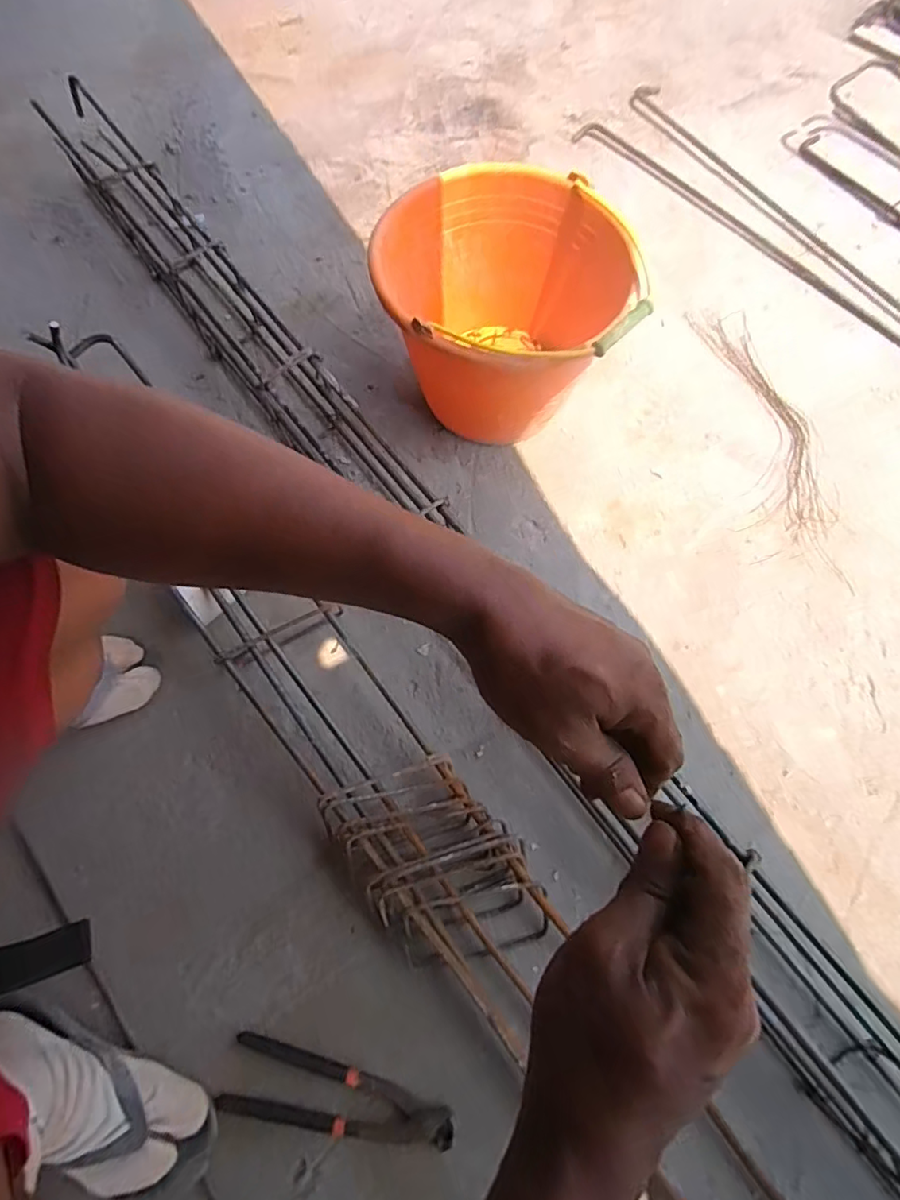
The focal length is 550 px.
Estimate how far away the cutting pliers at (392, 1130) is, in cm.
53.8
